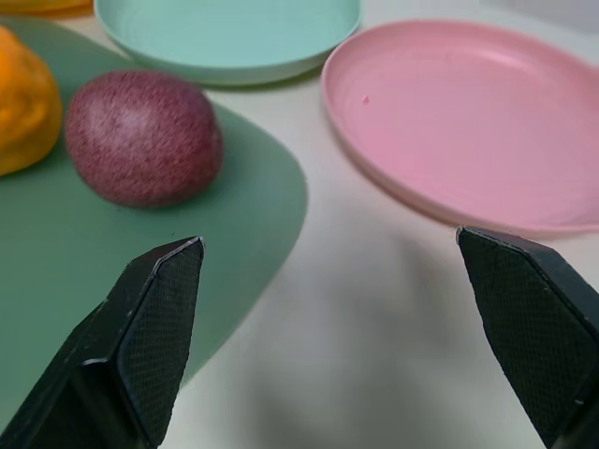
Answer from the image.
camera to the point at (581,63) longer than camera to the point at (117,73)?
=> Yes
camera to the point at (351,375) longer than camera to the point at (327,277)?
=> No
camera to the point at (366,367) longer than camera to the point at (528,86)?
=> No
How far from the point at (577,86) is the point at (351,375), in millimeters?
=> Roughly 258 mm
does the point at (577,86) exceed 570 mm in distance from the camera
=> No
